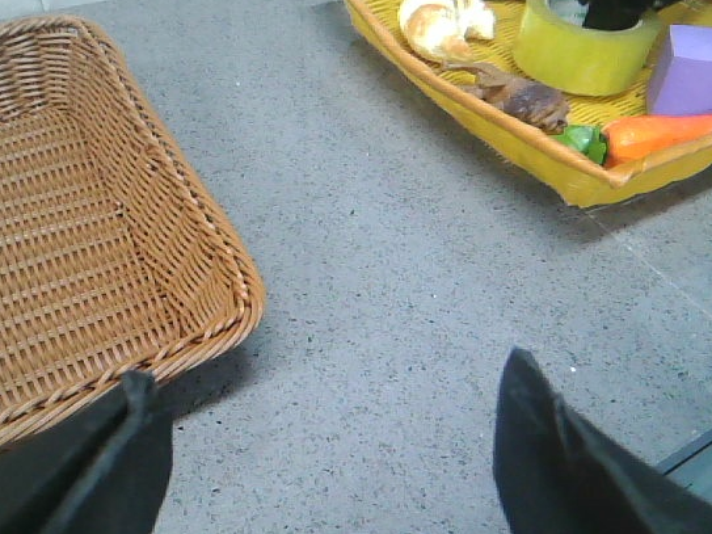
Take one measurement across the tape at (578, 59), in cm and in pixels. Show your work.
Physical span ~ 10.4 cm
Opposite edges: (520, 34), (646, 59)
Span in the image = sqrt((646 - 520)**2 + (59 - 34)**2) = 128 px
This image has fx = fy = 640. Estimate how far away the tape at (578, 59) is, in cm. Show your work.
Depth = focal length * physical span / span in the image = 640 * 10.4 / 128 = 52.0 cm
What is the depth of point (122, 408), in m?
0.094
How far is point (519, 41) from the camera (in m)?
0.557
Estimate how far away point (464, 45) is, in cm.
56.0
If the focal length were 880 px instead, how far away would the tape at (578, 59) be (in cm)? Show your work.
Depth = focal length * physical span / span in the image = 880 * 10.4 / 128 = 71.5 cm
